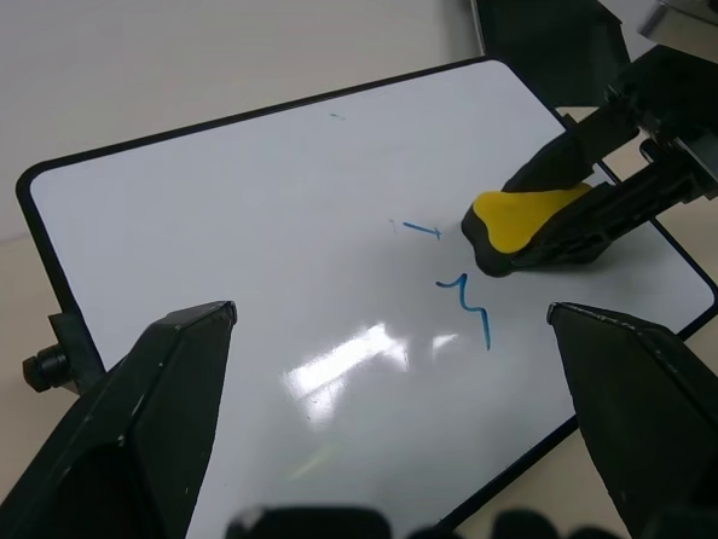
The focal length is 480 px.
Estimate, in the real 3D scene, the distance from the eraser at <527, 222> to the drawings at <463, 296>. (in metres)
0.046 m
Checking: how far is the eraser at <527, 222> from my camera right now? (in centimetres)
21.8 cm
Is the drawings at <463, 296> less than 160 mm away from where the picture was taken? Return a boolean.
False
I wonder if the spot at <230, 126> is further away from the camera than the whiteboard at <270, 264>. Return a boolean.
True
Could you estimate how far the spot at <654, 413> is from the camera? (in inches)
2.8 in
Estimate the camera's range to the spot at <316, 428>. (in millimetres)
168 mm
